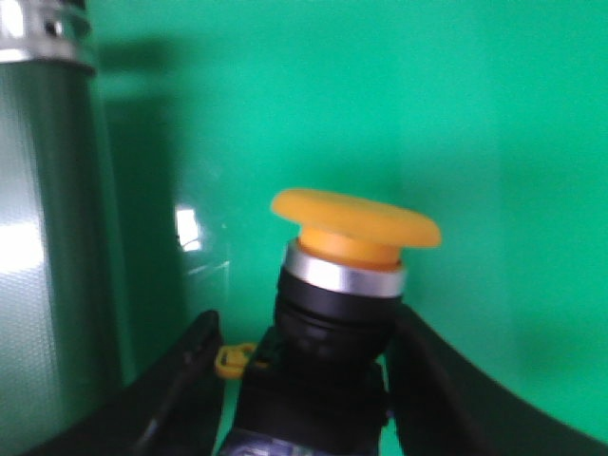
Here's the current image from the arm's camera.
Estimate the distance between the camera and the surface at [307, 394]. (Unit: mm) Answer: Roughly 92 mm from the viewpoint.
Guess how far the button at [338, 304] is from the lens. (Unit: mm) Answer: 98 mm or so.
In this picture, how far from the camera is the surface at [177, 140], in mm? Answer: That's 181 mm.
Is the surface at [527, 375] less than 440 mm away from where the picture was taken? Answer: yes
